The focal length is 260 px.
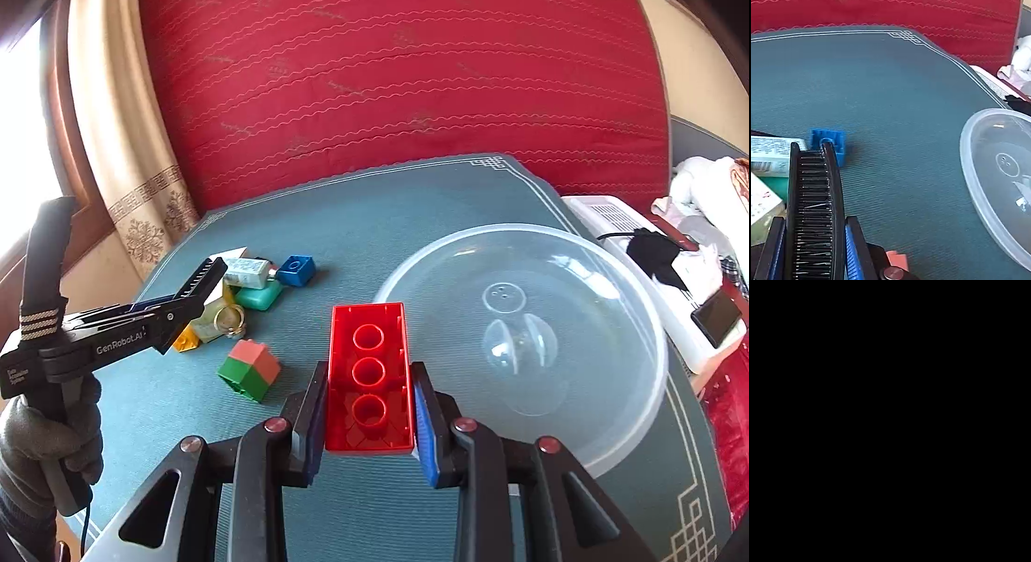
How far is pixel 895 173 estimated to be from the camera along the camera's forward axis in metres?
0.252

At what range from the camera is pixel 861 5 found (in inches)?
24.53

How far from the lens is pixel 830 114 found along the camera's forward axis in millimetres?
298

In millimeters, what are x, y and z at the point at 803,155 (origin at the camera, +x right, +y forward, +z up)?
(-45, 130, -8)

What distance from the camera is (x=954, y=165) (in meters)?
0.284

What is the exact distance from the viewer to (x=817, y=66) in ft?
1.247

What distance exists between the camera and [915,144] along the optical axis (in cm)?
29.1

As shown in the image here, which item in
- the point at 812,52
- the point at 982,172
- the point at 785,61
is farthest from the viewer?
the point at 812,52

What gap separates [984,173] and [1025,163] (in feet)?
0.278

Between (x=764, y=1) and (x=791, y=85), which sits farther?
(x=764, y=1)

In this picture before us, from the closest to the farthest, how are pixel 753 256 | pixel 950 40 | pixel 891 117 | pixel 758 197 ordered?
1. pixel 753 256
2. pixel 758 197
3. pixel 891 117
4. pixel 950 40

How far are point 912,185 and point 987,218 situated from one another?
0.080 meters

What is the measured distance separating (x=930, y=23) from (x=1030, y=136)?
0.575 m

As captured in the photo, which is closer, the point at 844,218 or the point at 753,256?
the point at 753,256

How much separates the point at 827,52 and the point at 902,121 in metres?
0.211

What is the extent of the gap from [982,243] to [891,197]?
0.324 feet

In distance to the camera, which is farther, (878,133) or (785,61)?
(785,61)

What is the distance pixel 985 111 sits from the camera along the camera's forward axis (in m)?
0.307

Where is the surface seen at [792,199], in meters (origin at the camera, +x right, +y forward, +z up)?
(-0.044, 0.109, -0.027)

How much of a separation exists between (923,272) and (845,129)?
6.74 inches

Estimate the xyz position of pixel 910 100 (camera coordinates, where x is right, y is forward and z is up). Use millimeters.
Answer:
(29, 362, 55)

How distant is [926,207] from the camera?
231 mm

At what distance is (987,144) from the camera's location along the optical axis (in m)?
0.307
